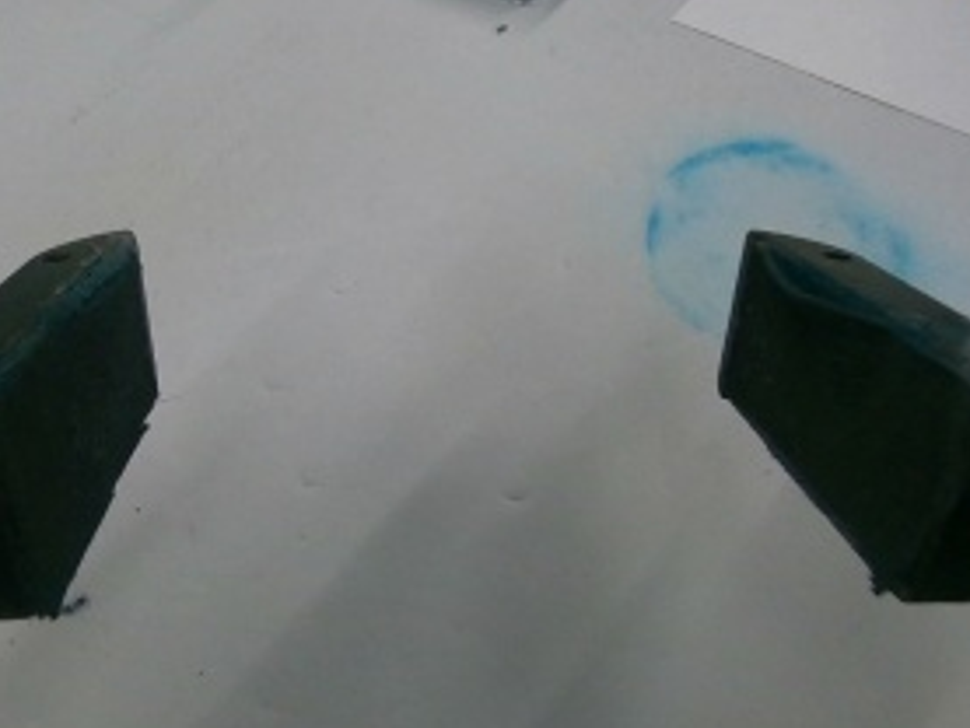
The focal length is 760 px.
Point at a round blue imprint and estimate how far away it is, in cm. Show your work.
Location: (751, 183)
Edges: (650, 259), (858, 195)
Span in pixels = √((858 - 650)² + (259 - 195)²) = 218 px
Actual span ≈ 4.1 cm
Distance = focal length · actual span / span in pixels = 760 · 4.1 / 218 = 14.3 cm
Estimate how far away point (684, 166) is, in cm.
15.5
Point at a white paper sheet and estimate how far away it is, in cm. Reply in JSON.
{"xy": [957, 12], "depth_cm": 16.3}
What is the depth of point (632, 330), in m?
0.139
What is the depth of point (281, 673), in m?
0.120
